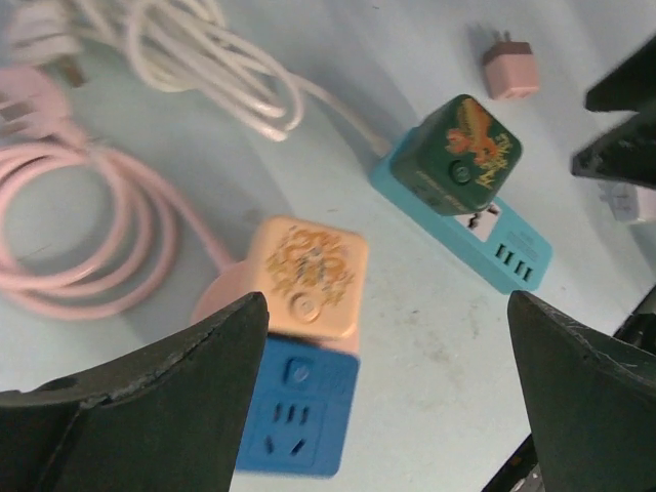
How far left/right must the TCP travel to sit in line with the pink plug seen at x=27, y=90? Spell it out. Answer: left nineteen centimetres
How far the fingers are from the peach cube seen at x=310, y=275? Spell it out. Answer: eight centimetres
How far must you still advance to be level with the pink plug seen at x=27, y=90? Spell it out. Answer: thirteen centimetres
